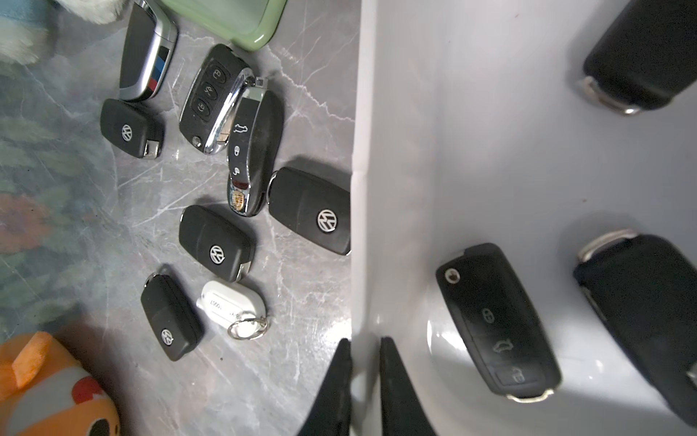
Depth estimate for the point at (636, 358), please.
(a) 4.6 cm
(b) 9.4 cm
(c) 6.5 cm
(d) 13.4 cm
(b) 9.4 cm

Is the separation between the point at (467, 318) and the camera under 6.8 cm?
(a) Yes
(b) No
(b) No

Taking the point at (554, 301) as the closer one, how much farther is the point at (237, 235)?
(a) 19.2 cm
(b) 5.1 cm
(c) 9.9 cm
(b) 5.1 cm

What's the range from the camera to the point at (119, 19)?
(a) 13.5 cm
(b) 21.4 cm
(b) 21.4 cm

